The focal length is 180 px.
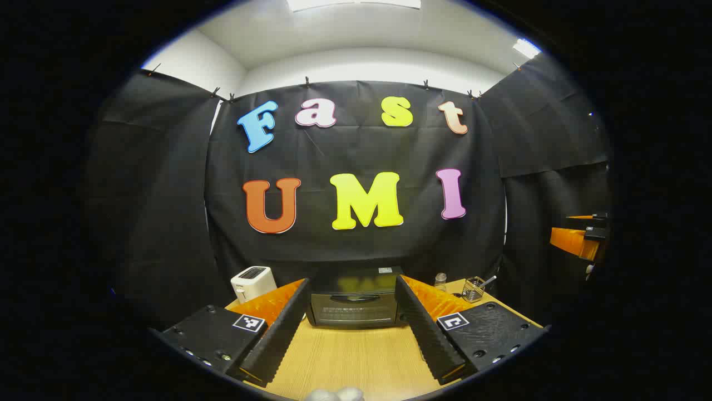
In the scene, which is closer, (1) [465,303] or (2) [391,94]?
(1) [465,303]

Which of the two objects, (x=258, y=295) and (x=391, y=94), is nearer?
(x=258, y=295)

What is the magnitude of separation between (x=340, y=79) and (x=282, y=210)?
2.949ft

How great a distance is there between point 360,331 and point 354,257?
386 millimetres

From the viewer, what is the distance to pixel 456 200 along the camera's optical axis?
0.792m

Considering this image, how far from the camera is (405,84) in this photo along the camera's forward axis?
811 mm

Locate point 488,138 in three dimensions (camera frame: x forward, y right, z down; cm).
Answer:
(73.1, 76.1, -42.5)

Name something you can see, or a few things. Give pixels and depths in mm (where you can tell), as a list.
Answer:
- electric oven (354, 303): 421 mm
- little wire holder (473, 289)
- tabletop (356, 357)
- white toaster (253, 282): 519 mm

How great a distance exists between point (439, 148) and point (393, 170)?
29.0 centimetres

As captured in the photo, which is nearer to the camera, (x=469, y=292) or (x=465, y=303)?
(x=465, y=303)

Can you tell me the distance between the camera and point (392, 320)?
42.2 centimetres

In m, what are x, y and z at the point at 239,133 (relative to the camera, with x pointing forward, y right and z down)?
(0.775, -0.651, -0.454)

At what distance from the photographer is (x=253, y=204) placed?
760 mm

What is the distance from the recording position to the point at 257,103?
773mm

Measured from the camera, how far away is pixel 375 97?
0.804 metres

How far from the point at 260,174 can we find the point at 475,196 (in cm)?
110.0

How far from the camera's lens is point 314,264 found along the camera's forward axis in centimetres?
75.5

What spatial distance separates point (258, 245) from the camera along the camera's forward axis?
2.453 ft
